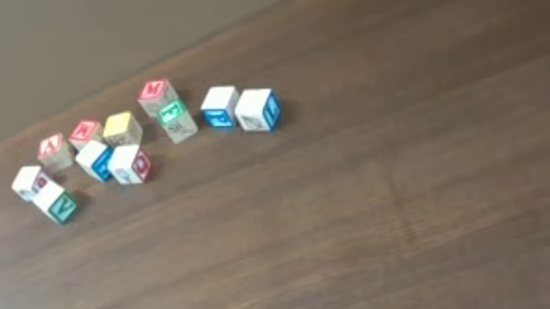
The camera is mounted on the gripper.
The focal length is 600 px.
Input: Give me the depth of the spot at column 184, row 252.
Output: 539 mm.
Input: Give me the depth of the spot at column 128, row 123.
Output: 649 mm.
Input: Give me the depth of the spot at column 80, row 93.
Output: 754 mm.
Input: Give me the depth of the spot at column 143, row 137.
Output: 665 mm.
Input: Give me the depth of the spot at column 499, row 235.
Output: 452 mm.
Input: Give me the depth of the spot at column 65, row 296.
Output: 552 mm.
